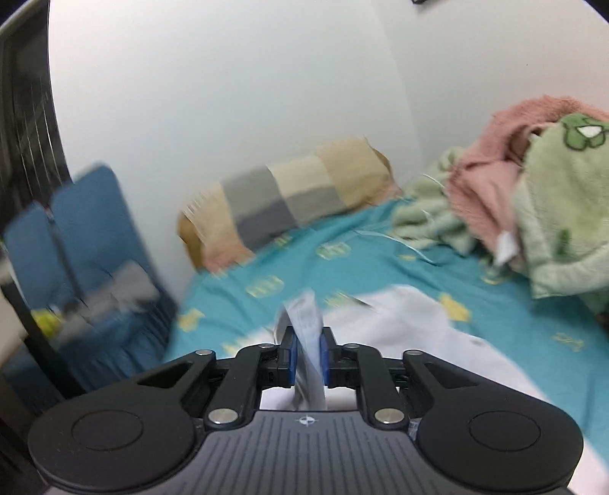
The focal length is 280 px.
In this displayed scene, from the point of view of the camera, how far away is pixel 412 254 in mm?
527

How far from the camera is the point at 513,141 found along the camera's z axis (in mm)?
365

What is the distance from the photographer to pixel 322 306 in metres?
0.46

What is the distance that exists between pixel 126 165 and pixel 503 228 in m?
1.21

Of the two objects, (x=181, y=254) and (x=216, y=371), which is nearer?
(x=216, y=371)

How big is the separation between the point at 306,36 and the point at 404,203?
87.0cm

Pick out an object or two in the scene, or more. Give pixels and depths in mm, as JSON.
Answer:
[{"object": "white shirt", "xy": [415, 328], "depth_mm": 255}, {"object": "teal bedsheet", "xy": [506, 324], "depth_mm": 292}, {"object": "checked pillow", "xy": [293, 202], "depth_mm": 815}]

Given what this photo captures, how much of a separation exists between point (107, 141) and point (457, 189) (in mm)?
1207

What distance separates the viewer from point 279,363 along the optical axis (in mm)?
103

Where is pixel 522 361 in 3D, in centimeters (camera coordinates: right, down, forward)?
(23.2, 10.3, 23.0)

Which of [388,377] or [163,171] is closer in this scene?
[388,377]

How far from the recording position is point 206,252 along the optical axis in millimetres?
820

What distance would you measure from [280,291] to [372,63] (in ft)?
3.57

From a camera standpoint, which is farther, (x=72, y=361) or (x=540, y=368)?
(x=72, y=361)

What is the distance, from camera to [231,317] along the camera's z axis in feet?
1.66

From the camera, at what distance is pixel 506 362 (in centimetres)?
20.6

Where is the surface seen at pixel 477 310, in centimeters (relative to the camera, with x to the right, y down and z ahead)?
(22.9, 5.9, 33.1)

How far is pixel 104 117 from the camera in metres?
0.81
